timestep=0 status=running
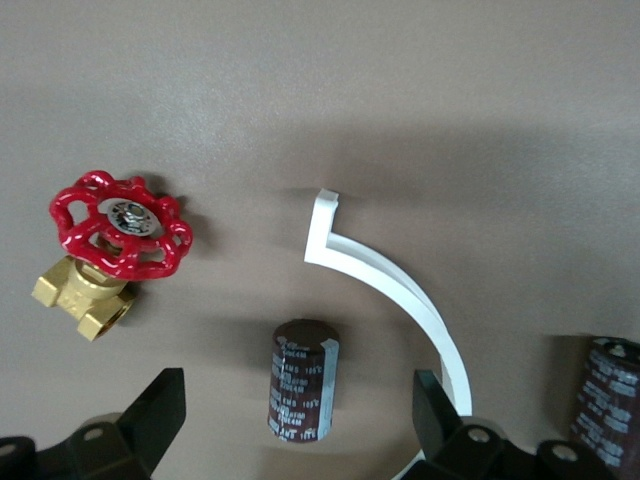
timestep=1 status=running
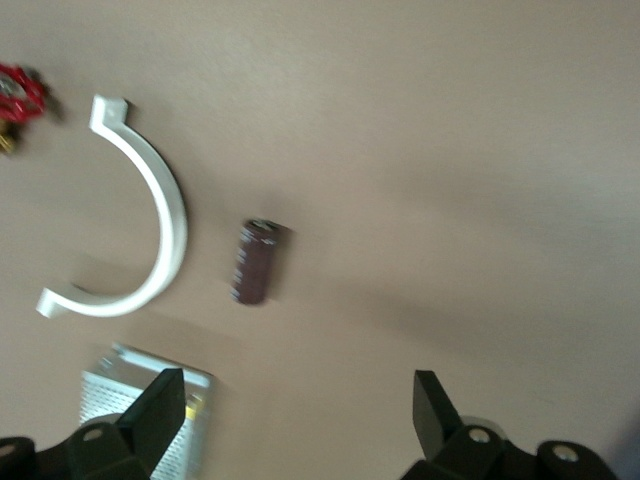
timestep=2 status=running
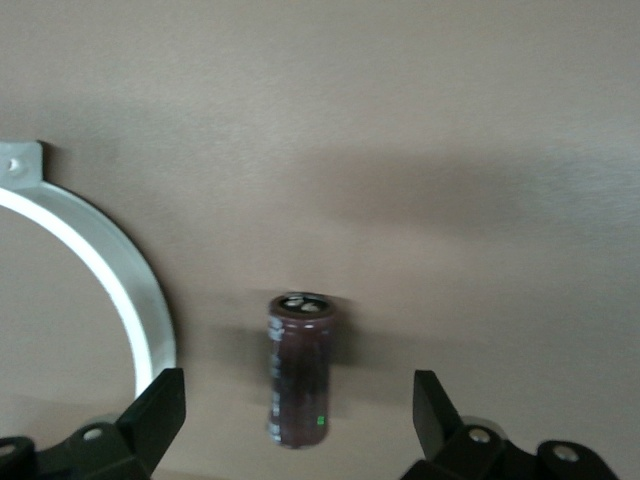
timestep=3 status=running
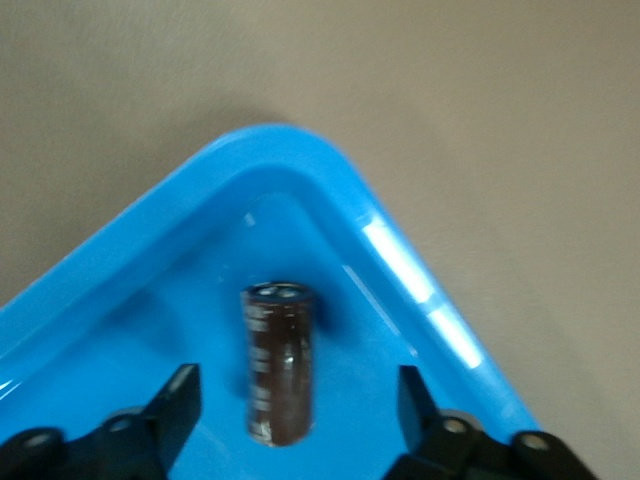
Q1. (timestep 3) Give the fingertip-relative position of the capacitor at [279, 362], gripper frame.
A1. Travel 0.2 inches to the left, 0.8 inches up and 0.8 inches back.

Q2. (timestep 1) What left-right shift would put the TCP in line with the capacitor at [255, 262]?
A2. Something like 1.6 inches to the left.

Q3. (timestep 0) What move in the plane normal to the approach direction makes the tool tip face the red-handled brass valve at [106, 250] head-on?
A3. The move is 2.7 inches to the left and 2.4 inches up.

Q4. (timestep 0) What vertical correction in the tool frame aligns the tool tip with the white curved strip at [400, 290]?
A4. Should be 1.8 inches up.

